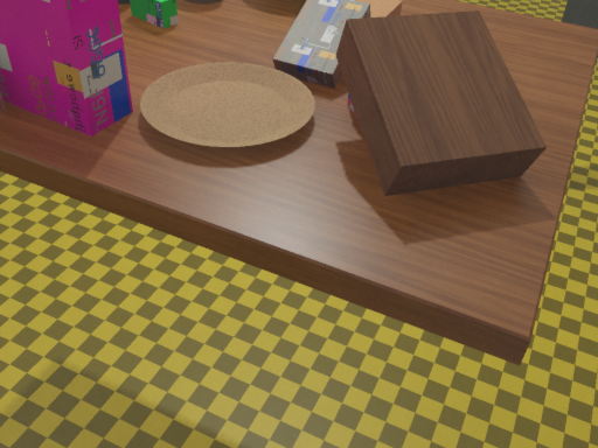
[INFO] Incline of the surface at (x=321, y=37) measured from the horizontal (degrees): 26
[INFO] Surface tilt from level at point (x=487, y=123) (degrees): 23
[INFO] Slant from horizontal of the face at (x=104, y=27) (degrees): 90
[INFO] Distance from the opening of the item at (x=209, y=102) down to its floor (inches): 0.4
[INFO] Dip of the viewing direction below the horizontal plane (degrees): 40
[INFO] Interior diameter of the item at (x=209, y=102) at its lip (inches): 6.7
